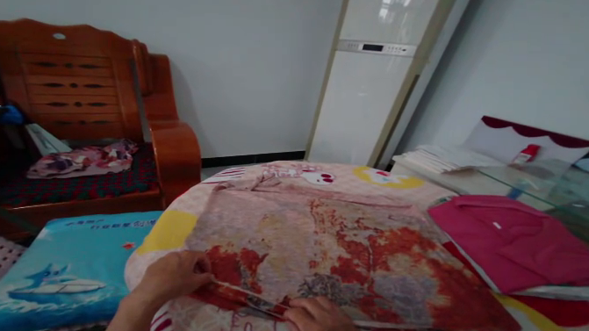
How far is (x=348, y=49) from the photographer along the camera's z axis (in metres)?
1.448

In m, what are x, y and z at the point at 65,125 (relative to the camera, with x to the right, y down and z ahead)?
(-0.991, -0.228, 1.135)

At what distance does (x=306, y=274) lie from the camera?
47.6 cm

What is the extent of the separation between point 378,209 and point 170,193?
708mm

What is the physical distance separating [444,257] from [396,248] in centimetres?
9.3

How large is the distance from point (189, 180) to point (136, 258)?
20.44 inches

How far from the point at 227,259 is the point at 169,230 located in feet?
0.500

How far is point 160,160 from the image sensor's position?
3.004 feet

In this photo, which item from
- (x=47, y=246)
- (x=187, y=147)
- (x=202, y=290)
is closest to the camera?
(x=202, y=290)

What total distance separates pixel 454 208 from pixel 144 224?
0.752m

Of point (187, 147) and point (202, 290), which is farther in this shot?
point (187, 147)

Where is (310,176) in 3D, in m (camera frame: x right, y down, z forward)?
(0.047, 0.048, 0.867)

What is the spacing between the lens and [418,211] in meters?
0.730

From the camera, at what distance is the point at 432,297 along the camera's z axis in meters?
0.468

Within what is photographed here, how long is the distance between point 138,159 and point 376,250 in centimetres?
104.6

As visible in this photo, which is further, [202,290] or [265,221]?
[265,221]

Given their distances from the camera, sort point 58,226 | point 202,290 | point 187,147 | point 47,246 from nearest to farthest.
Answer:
point 202,290
point 47,246
point 58,226
point 187,147

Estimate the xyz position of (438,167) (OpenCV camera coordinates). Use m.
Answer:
(0.594, 0.011, 1.201)

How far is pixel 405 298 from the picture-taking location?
0.458 meters

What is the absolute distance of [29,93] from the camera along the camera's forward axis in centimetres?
104.9

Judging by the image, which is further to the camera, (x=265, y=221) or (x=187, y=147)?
(x=187, y=147)

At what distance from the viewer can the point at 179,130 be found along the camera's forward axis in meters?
0.961

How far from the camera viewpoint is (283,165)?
92.0 cm
